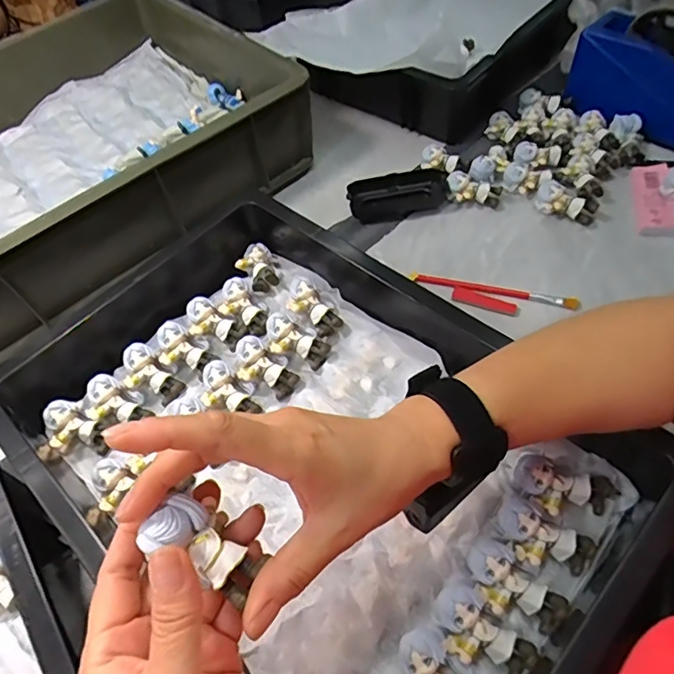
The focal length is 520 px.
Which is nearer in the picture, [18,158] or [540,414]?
[540,414]

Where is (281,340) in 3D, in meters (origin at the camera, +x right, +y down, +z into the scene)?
(-0.049, 0.003, 0.462)

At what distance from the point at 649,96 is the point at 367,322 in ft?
1.16

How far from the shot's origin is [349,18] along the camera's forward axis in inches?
28.01

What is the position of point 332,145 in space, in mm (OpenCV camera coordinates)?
(-6, -242, 656)

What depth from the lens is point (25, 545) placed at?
331mm

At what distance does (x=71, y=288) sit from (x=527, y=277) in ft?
1.53

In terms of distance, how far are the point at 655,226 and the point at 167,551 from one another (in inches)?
19.33

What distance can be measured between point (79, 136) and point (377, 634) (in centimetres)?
68.3

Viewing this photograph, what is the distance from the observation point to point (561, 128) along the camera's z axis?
560 millimetres

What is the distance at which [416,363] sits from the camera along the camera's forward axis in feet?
1.46

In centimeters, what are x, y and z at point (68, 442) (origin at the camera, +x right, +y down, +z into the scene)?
(-22.4, 8.8, 43.2)

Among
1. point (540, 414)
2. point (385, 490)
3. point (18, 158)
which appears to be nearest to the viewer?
point (385, 490)

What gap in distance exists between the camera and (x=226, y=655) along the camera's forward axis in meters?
0.24

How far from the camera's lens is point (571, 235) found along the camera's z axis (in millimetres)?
521

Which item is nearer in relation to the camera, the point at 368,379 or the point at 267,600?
the point at 267,600

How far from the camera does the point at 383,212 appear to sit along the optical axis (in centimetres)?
58.8

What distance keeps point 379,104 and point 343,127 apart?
0.05 meters

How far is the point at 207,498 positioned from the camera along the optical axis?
0.26 metres

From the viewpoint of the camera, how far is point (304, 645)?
32.6cm

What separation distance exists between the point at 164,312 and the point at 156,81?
40.6 centimetres

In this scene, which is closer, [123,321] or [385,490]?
[385,490]

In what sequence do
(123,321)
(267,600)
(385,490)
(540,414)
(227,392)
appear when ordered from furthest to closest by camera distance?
(123,321) > (227,392) > (540,414) > (385,490) > (267,600)
